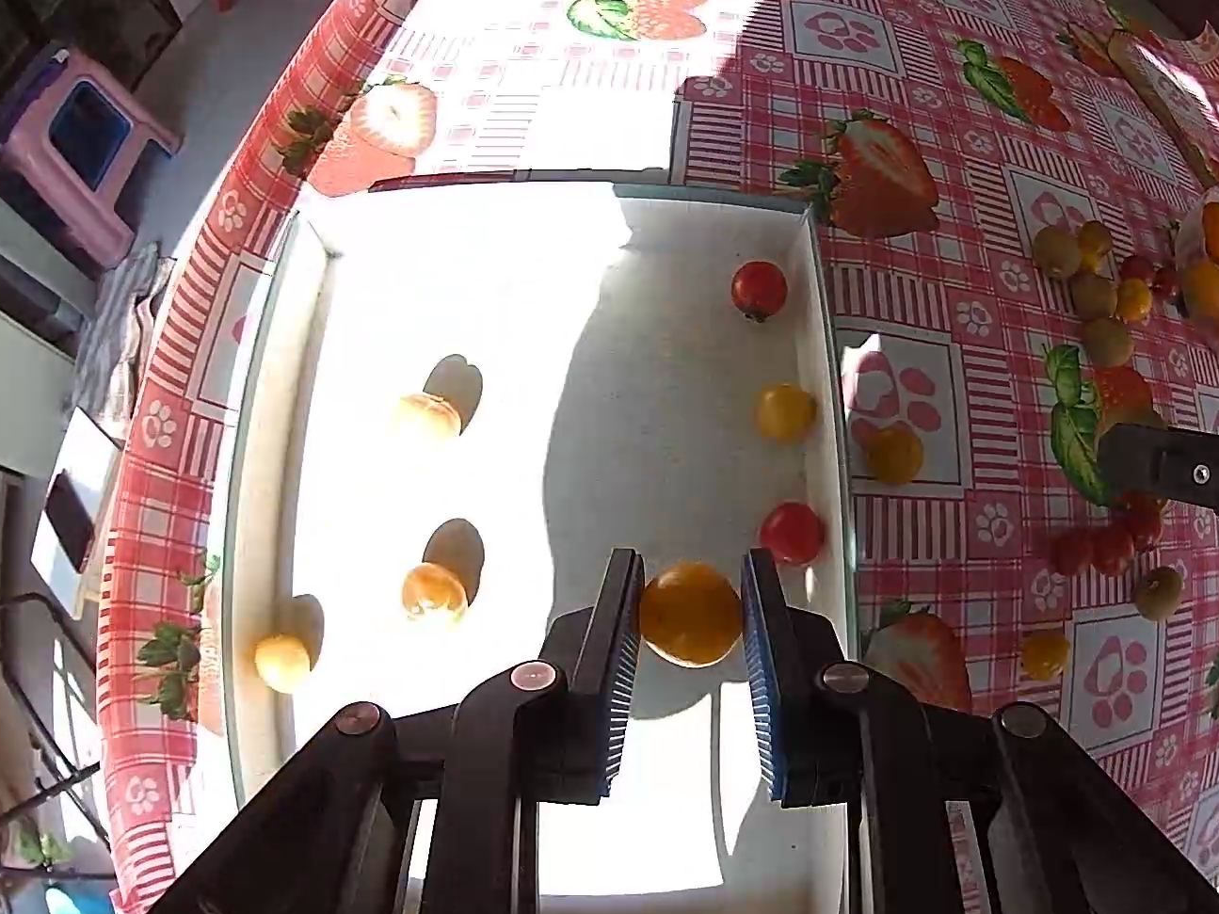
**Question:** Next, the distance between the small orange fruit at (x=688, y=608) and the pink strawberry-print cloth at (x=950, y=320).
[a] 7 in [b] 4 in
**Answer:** a

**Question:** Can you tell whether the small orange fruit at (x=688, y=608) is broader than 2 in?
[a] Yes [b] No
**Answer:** b

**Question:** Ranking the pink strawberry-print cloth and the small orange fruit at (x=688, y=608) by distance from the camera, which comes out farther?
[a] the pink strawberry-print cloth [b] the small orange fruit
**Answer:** a

